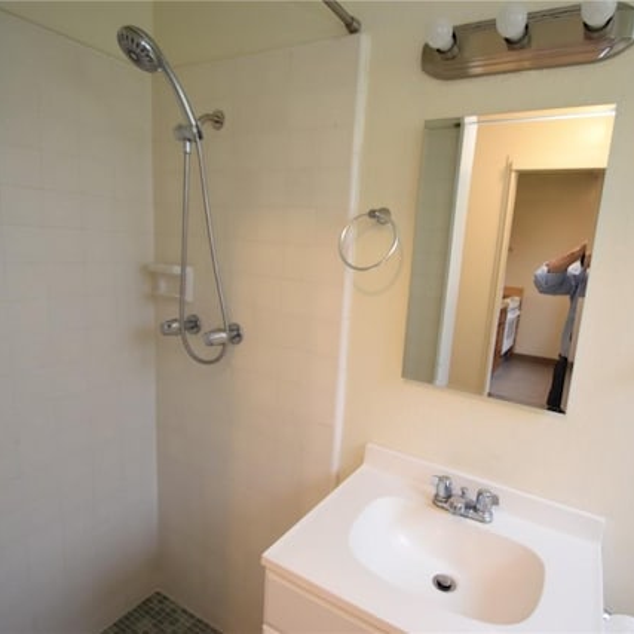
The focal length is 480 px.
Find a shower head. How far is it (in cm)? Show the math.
Location: (153, 64)
Opposite edges: (123, 27), (198, 128)
Span in pixels = √((198 − 123)² + (128 − 27)²) = 126 px
Real span ≈ 26.0 cm
Distance from the camera = focal length × real span / span in pixels = 480 × 26.0 / 126 = 99.0 cm
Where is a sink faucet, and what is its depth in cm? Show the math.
Location: (463, 501)
Opposite edges: (432, 483), (490, 511)
Span in pixels = √((490 − 432)² + (511 − 483)²) = 64 px
Real span ≈ 13.3 cm
Distance from the camera = focal length × real span / span in pixels = 480 × 13.3 / 64 = 99.8 cm
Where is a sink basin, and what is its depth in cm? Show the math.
Location: (447, 560)
Opposite edges: (354, 523), (539, 597)
Span in pixels = √((539 − 354)² + (597 − 523)²) = 199 px
Real span ≈ 39.4 cm
Distance from the camera = focal length × real span / span in pixels = 480 × 39.4 / 199 = 95.0 cm
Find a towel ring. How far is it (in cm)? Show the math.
Location: (380, 220)
Opposite edges: (345, 263), (392, 214)
Span in pixels = √((392 − 345)² + (263 − 214)²) = 68 px
Real span ≈ 14.8 cm
Distance from the camera = focal length × real span / span in pixels = 480 × 14.8 / 68 = 104.5 cm
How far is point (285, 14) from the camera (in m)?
1.102
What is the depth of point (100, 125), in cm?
125.6
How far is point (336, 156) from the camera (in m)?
1.072
